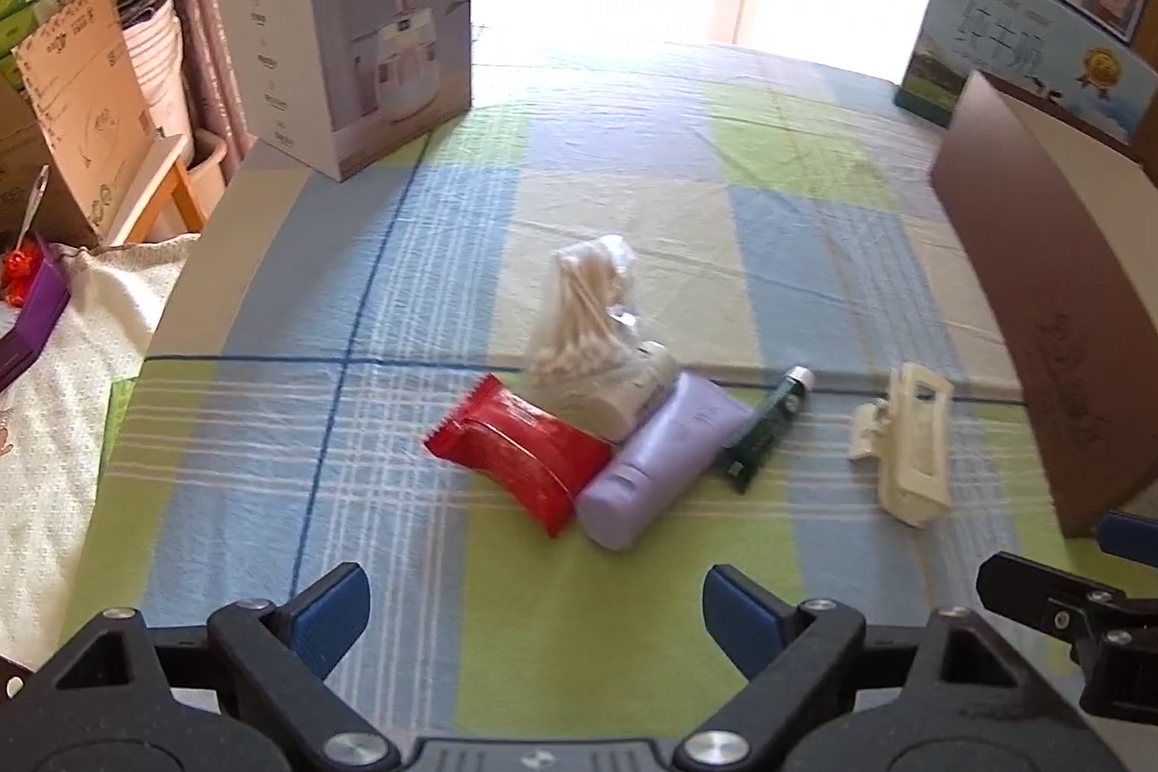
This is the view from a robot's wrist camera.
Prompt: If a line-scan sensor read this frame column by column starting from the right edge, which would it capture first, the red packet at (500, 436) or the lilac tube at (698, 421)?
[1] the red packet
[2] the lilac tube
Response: [2] the lilac tube

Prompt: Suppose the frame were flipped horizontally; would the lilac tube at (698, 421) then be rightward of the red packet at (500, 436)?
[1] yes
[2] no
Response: [2] no

